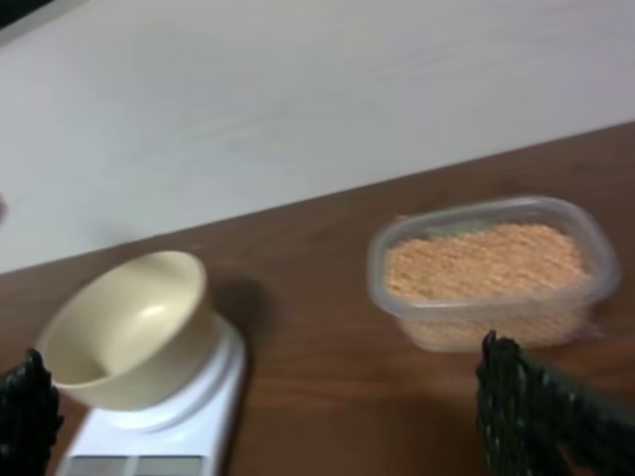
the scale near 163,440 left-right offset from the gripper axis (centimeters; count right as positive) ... -8
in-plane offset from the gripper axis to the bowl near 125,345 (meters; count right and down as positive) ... (-0.14, 0.22)
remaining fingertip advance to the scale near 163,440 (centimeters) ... 18
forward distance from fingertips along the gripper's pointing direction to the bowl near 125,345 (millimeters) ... 289
